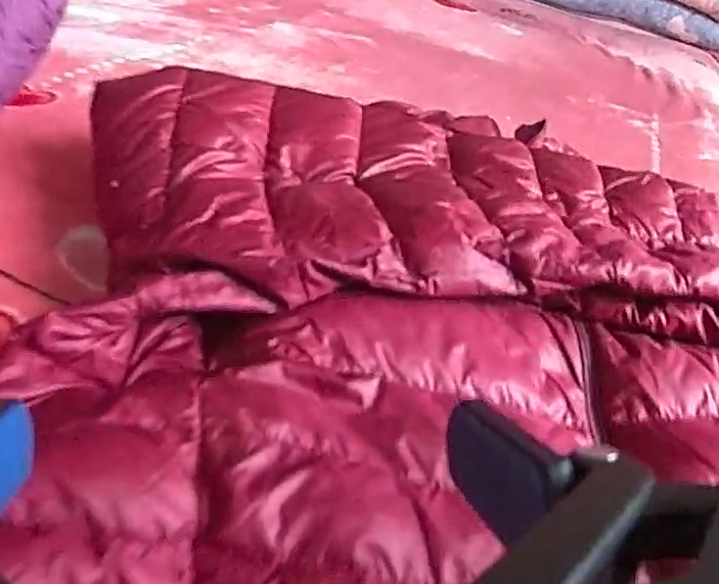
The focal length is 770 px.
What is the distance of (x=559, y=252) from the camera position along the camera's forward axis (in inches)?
12.58

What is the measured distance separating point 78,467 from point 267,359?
0.09 metres

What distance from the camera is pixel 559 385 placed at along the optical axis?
12.10 inches

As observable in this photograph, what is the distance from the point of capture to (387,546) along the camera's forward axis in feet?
0.70

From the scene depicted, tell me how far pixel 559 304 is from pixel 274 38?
0.51m

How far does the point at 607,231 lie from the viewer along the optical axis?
1.137ft

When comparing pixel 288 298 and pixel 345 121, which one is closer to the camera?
pixel 288 298

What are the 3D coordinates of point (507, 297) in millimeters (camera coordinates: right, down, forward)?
(64, 3, 326)

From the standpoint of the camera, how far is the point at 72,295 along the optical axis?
1.078 feet

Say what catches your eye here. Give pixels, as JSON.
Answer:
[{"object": "bed", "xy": [349, 18]}]

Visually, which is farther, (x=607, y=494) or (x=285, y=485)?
(x=285, y=485)

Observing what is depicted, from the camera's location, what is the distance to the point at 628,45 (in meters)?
1.11

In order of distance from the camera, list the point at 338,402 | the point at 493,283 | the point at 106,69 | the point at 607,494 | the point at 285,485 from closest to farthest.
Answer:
the point at 607,494 < the point at 285,485 < the point at 338,402 < the point at 493,283 < the point at 106,69

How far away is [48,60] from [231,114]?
0.984ft

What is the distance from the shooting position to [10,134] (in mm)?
446

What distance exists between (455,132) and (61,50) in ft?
1.23

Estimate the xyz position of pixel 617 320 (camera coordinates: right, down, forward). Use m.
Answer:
(0.119, 0.014, 0.337)

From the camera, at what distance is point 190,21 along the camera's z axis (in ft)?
2.42
